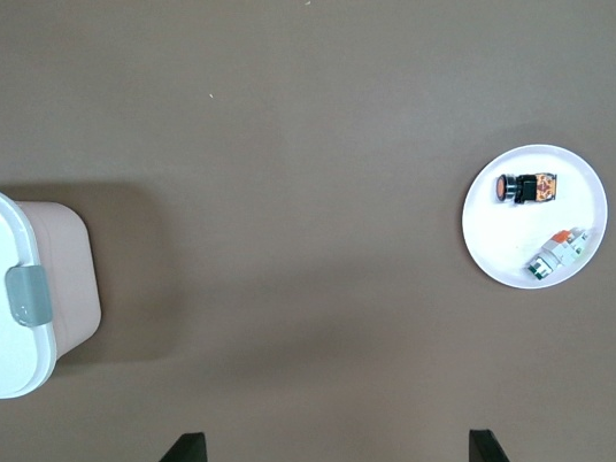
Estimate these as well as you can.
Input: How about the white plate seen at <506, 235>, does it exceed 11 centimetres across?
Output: yes
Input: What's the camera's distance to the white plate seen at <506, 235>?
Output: 23.2 inches, roughly.
